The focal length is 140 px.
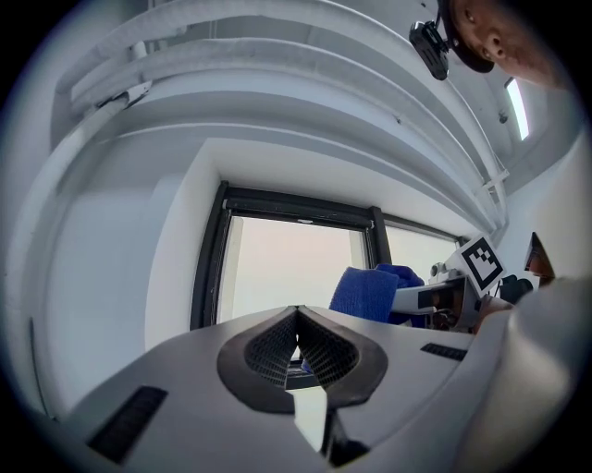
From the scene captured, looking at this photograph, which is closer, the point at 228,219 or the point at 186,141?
the point at 186,141

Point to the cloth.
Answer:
(375,291)

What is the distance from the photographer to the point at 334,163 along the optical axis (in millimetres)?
542

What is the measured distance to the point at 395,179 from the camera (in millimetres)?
580

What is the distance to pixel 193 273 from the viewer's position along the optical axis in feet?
1.493

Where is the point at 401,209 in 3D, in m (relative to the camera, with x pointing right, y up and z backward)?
(0.728, 0.195, -0.815)

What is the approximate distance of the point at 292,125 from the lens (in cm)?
55.8

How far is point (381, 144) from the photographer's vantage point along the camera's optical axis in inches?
23.76

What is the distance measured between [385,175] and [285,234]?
58.8cm

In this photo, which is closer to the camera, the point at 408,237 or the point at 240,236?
the point at 240,236

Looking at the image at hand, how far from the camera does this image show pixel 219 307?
537mm

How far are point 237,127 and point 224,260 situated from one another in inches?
22.94

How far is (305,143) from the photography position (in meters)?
0.502

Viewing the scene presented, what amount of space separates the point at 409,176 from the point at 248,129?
857 mm

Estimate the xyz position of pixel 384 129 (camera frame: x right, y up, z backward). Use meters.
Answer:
(0.443, 0.540, -0.525)

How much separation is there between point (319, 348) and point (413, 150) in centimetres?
101.5

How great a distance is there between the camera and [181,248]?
1.209 ft

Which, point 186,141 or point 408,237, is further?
point 408,237
